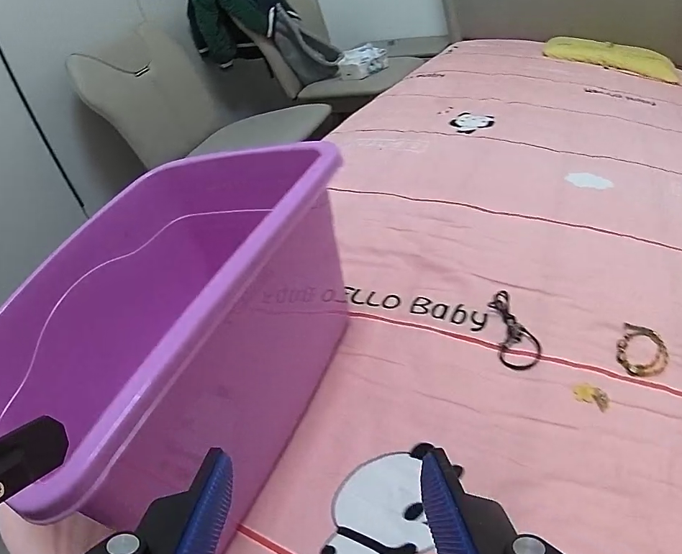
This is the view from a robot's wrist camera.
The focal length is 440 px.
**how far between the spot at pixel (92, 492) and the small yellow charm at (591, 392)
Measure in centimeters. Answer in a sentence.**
As the crow flies, the spot at pixel (92, 492) to the small yellow charm at (591, 392) is 37.2 cm.

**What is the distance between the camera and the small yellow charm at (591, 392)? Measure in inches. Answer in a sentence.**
The estimated depth of the small yellow charm at (591, 392) from the camera is 12.9 in.

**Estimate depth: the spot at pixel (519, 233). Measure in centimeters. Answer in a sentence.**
The distance from the camera to the spot at pixel (519, 233) is 52.3 cm.

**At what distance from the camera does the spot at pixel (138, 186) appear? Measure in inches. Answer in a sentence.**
From where the picture was taken, the spot at pixel (138, 186) is about 17.5 in away.

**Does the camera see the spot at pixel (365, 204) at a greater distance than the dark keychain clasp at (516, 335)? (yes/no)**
Yes.

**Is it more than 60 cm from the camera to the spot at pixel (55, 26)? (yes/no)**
Yes.

